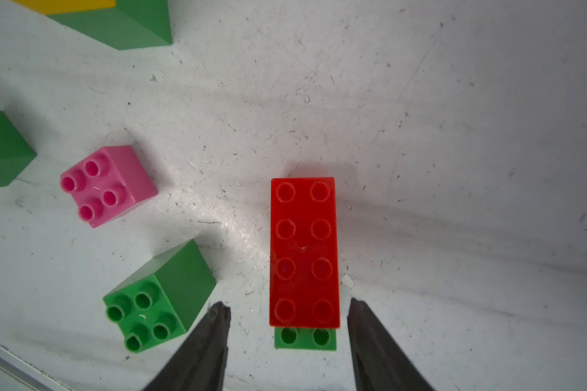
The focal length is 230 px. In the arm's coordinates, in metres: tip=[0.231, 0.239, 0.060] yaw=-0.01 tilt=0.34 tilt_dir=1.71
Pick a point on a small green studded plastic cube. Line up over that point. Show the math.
Small green studded plastic cube: pixel (155, 304)
Spot straight below the gripper: (291, 306)
Error right in the picture ~ -0.064 m
Error up in the picture ~ -0.006 m
Picture right, in the arm's axes = (cos(yaw), sin(yaw)) = (cos(-0.01), sin(-0.01)) = (1.000, -0.010)
Picture up, in the arm's axes = (-sin(yaw), cos(yaw)) = (0.010, 1.000)
Move = error right * picture right + error up * picture up = -0.064 * (1.000, -0.010) + (-0.006) * (0.010, 1.000) = (-0.064, -0.005) m
Goal = tip + move = (0.231, 0.239) + (-0.064, -0.005) = (0.167, 0.234) m
Length of the move = sqrt((-0.064)**2 + (-0.005)**2) = 0.064 m
Lined up to begin with (within 0.02 m)? 0.064 >= 0.02, so no
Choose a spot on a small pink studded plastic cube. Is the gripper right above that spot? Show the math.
Small pink studded plastic cube: pixel (108, 184)
Spot straight below the gripper: (291, 306)
Error right in the picture ~ -0.096 m
Error up in the picture ~ 0.045 m
Picture right, in the arm's axes = (cos(yaw), sin(yaw)) = (cos(-0.01), sin(-0.01)) = (1.000, -0.010)
Picture up, in the arm's axes = (-sin(yaw), cos(yaw)) = (0.010, 1.000)
Move = error right * picture right + error up * picture up = -0.096 * (1.000, -0.010) + 0.045 * (0.010, 1.000) = (-0.096, 0.046) m
Goal = tip + move = (0.231, 0.239) + (-0.096, 0.046) = (0.135, 0.285) m
Length of the move = sqrt((-0.096)**2 + 0.046**2) = 0.106 m
Lined up (within 0.02 m)? 0.106 >= 0.02, so no
